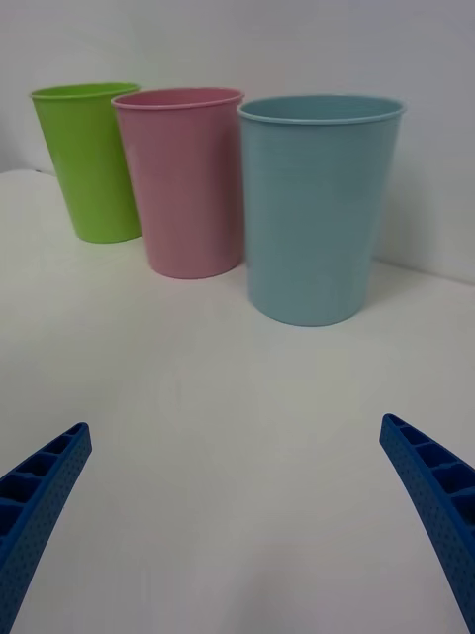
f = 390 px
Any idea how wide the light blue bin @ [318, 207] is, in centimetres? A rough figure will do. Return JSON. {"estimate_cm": 14}
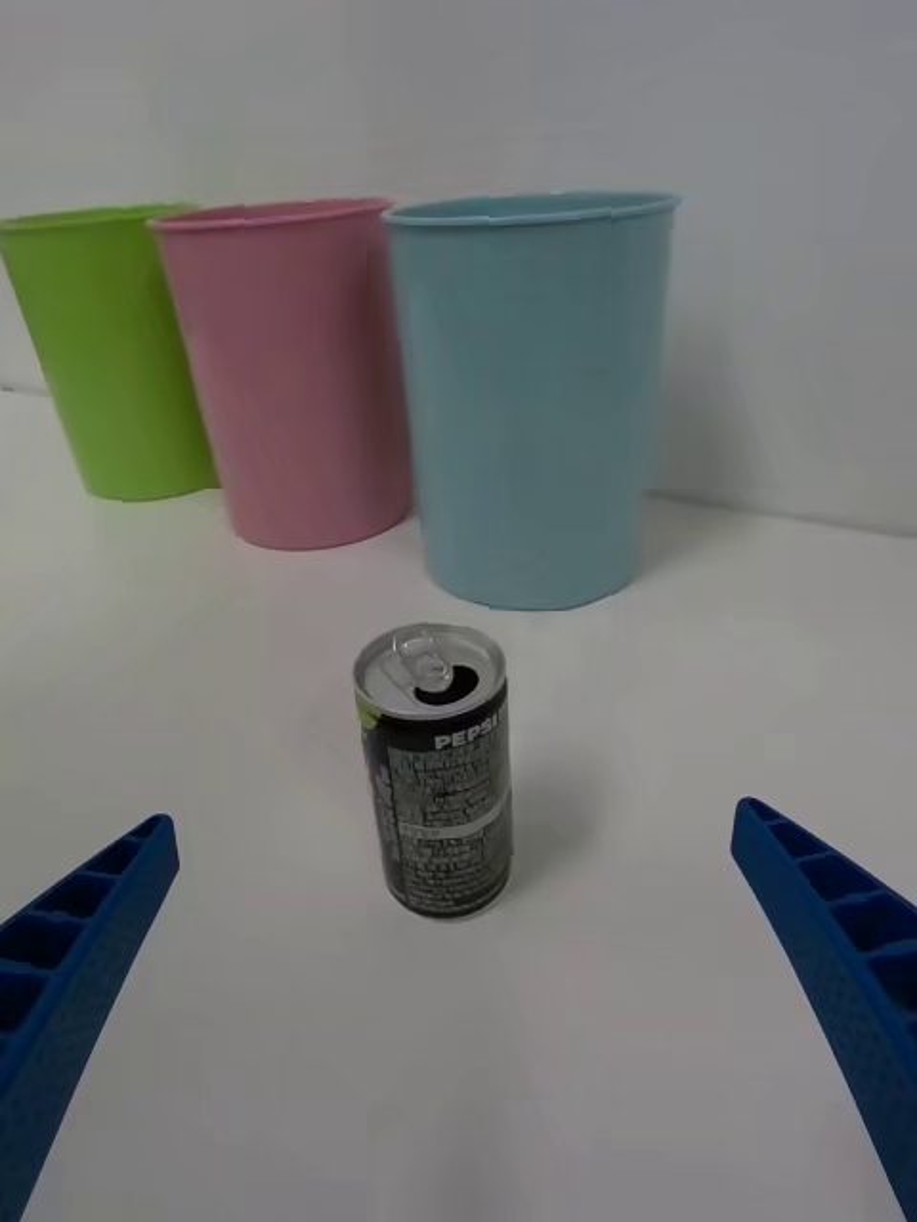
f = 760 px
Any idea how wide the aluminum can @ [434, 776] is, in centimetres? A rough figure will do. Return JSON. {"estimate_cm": 5}
